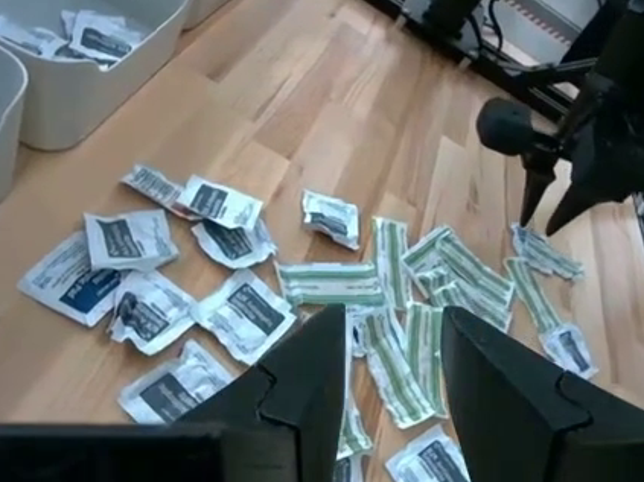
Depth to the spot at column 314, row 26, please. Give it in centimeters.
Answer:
58.6
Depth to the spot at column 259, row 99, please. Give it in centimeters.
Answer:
46.3
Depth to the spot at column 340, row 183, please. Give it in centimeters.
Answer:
43.9
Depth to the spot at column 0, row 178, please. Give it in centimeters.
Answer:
28.6
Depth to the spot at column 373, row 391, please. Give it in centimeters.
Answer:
32.8
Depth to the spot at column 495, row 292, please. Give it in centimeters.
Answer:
43.8
